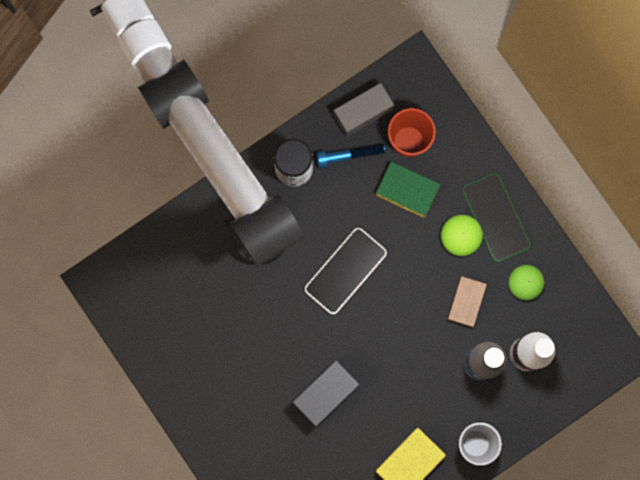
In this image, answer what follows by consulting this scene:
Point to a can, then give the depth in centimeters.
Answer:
(293,162), 289.1 centimeters

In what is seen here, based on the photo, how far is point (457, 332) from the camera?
9.785 ft

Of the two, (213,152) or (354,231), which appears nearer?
(213,152)

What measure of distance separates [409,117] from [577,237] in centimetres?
107.7

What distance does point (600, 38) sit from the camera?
317.5cm

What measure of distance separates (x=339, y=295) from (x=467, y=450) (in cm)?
34.9

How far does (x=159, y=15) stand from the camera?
3.98 m

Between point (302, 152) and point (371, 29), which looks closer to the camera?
point (302, 152)

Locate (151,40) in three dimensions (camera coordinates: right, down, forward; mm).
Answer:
(-258, -306, 2611)

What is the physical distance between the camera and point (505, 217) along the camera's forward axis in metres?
3.00

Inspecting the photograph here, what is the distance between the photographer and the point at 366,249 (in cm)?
299.0

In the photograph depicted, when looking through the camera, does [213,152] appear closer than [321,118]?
Yes

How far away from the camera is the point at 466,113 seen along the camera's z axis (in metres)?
3.02

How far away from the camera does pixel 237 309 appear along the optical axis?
298.6cm

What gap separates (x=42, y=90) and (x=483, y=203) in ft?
4.48

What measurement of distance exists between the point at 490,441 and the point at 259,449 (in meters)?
0.40

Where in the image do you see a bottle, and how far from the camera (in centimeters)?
(484, 361), 276.9 centimeters

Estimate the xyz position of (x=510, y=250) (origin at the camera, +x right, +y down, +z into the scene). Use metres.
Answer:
(0.334, 0.018, 2.990)

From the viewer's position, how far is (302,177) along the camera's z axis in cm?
292.5
